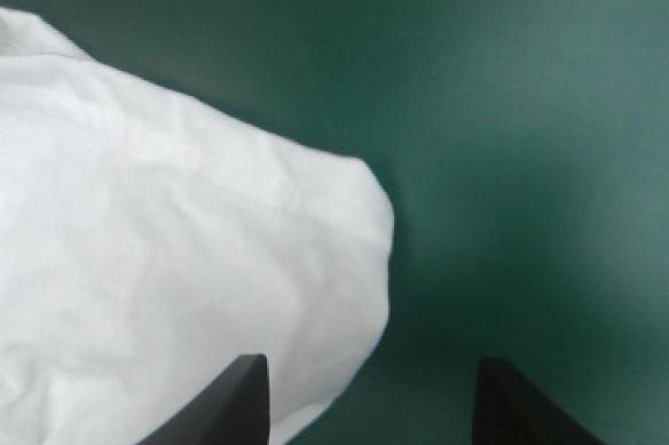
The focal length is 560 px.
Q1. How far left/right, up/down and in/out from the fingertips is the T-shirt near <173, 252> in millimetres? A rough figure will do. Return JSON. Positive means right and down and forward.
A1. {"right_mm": -57, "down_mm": -14, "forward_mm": 49}

